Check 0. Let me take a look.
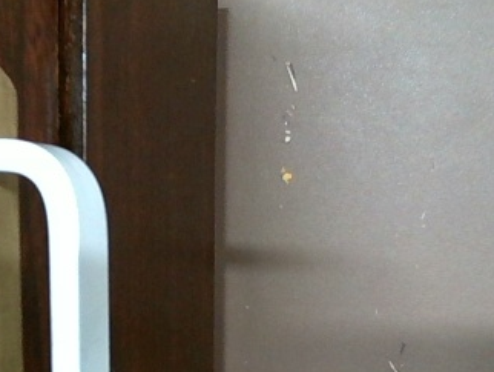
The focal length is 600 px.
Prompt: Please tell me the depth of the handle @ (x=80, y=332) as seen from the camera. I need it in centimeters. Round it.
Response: ~13 cm

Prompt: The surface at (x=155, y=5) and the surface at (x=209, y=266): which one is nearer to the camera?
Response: the surface at (x=155, y=5)

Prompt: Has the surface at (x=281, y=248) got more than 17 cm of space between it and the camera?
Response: yes

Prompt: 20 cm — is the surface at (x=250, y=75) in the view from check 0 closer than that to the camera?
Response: no

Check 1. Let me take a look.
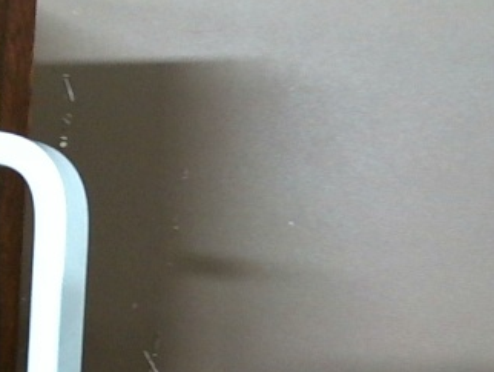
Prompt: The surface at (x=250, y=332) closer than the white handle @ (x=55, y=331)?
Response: no

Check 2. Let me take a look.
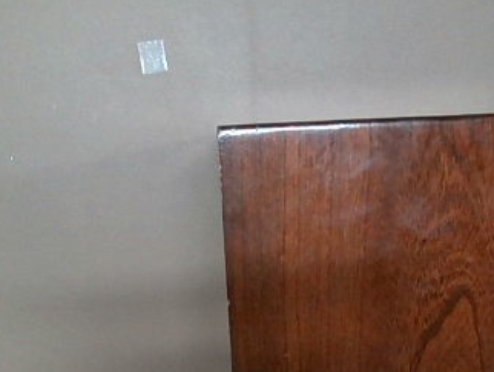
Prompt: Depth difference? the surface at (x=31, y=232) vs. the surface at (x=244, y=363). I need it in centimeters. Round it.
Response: ~20 cm

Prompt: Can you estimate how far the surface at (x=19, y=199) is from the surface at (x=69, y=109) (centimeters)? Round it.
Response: ~10 cm

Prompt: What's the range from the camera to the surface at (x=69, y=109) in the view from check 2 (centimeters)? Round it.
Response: ~58 cm

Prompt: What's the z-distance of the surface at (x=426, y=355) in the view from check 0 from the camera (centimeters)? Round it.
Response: ~25 cm

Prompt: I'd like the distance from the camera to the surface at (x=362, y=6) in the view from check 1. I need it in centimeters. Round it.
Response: ~27 cm

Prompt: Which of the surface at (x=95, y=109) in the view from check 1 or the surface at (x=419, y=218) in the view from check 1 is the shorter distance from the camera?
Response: the surface at (x=419, y=218) in the view from check 1

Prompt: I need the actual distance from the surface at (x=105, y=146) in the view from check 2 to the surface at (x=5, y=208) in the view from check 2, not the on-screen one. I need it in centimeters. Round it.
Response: ~12 cm

